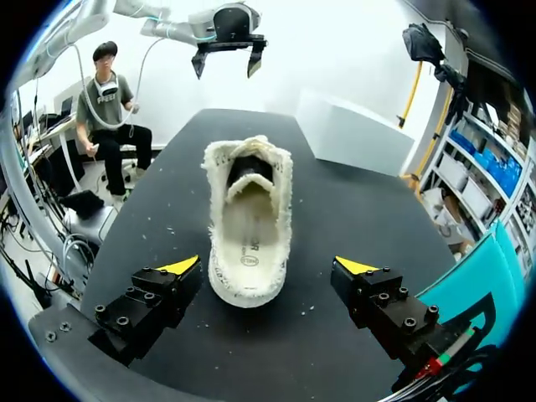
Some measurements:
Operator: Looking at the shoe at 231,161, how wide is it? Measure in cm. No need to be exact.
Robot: 7 cm
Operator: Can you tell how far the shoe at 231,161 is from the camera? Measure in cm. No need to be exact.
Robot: 20 cm
